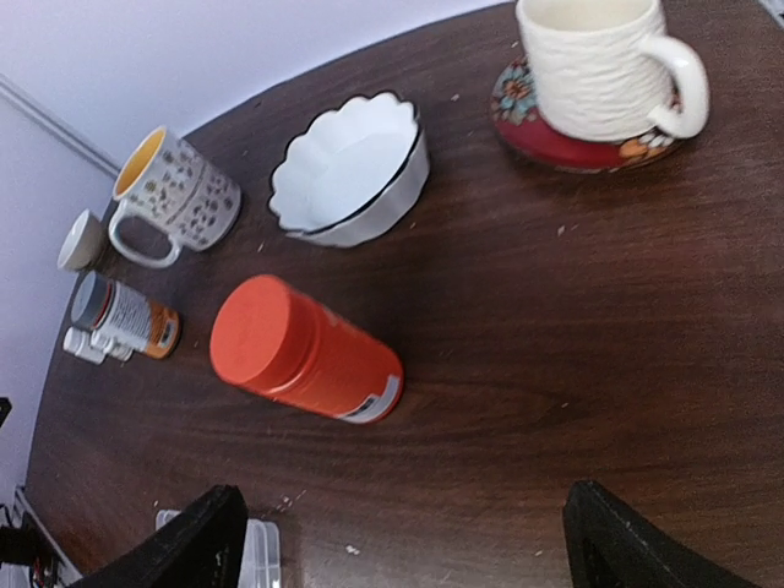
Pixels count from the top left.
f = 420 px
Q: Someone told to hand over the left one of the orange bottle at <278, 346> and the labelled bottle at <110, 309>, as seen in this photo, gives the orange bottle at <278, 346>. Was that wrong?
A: yes
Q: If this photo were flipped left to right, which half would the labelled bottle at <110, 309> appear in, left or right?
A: right
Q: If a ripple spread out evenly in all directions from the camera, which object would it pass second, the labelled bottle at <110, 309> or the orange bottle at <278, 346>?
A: the labelled bottle
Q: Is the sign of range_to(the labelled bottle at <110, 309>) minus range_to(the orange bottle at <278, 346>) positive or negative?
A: positive
